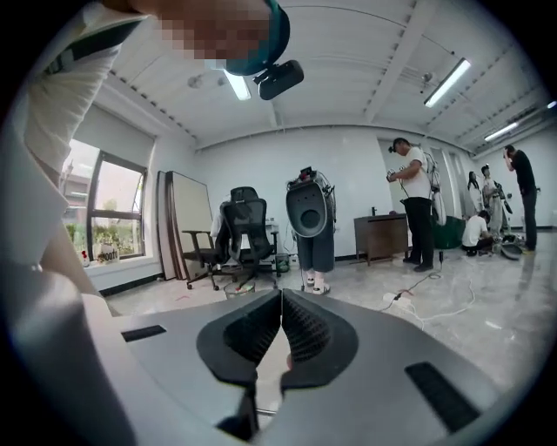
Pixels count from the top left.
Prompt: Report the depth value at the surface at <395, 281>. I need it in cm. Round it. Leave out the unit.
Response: 108

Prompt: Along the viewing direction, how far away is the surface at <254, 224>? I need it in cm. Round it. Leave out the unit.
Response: 142

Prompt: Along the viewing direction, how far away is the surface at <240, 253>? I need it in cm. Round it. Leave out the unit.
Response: 137

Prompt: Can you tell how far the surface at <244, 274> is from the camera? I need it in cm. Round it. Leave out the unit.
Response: 177

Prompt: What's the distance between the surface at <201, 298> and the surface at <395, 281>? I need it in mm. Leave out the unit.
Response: 2090

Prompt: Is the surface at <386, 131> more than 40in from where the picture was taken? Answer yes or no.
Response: Yes.

